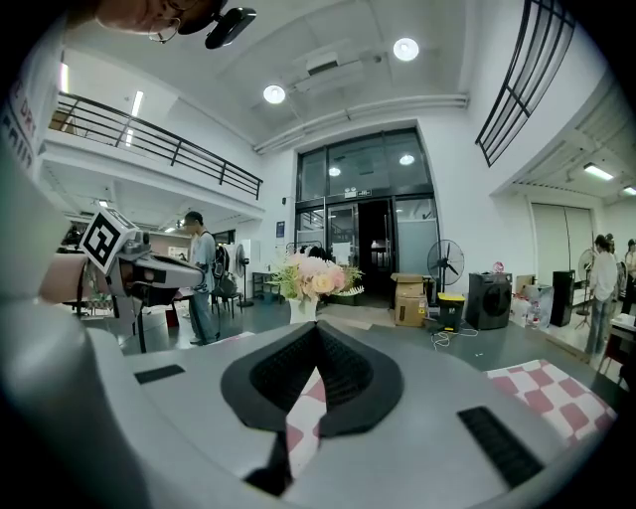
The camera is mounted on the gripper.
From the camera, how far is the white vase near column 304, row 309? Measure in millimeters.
approx. 302 mm
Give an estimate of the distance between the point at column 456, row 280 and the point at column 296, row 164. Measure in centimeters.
approx. 470.8 cm
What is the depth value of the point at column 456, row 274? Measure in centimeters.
approx. 199.6 cm
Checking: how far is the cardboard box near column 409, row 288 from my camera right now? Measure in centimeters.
approx. 231.6 cm
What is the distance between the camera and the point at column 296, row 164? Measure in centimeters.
approx. 403.7 cm
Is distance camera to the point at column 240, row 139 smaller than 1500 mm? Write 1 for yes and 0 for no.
0
